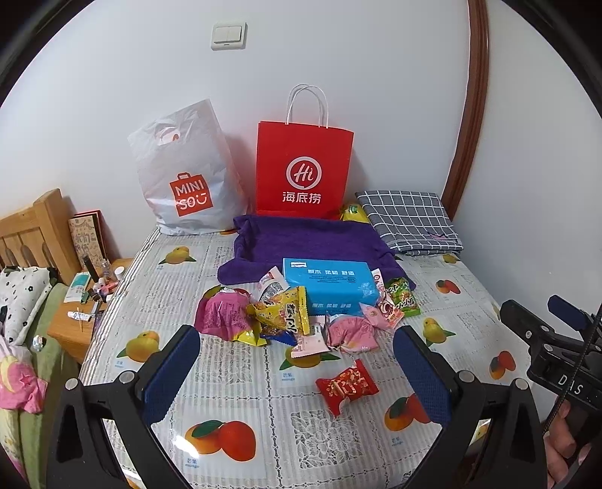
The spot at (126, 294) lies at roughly 13.8 in from the camera.
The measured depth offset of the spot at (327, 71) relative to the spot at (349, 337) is 5.6 in.
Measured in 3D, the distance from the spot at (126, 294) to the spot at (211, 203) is 10.8 in.
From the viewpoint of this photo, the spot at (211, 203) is 19.4 in away.
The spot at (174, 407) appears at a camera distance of 8.4 in.
